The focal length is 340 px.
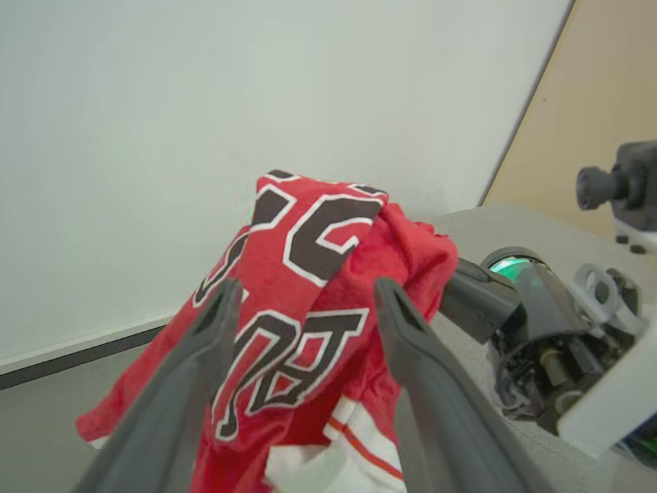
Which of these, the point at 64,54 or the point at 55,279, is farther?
the point at 55,279

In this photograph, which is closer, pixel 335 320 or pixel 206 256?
pixel 335 320

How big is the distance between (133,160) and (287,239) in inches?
21.31

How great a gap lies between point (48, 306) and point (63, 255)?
105 millimetres

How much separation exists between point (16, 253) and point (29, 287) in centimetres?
7.0

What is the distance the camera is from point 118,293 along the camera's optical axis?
631mm

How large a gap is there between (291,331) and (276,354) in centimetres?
1.2

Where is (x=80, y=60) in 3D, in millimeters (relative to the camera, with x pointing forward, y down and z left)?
(444, -267, 353)

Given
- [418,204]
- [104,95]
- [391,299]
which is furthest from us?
[418,204]

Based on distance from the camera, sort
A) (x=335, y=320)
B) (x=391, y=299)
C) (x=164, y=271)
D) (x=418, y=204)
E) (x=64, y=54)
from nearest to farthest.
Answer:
(x=391, y=299) < (x=335, y=320) < (x=64, y=54) < (x=164, y=271) < (x=418, y=204)

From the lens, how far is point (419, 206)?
1.375 meters

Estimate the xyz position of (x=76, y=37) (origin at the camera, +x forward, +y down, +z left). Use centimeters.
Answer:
(43.0, -29.2, 34.8)

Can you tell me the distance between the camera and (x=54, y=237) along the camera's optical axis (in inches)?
20.05

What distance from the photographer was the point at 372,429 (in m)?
0.149

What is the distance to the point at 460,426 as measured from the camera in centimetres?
6.1

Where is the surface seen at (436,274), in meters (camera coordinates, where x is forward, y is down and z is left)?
(0.153, 0.013, -0.048)

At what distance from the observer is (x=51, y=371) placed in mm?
586

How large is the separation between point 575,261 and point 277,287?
2.708 feet

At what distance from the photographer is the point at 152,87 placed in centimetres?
52.7

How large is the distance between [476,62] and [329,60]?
0.679m

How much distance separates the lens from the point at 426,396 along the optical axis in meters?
0.070

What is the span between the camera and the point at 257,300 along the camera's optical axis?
13.4cm

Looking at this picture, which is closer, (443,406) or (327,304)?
(443,406)
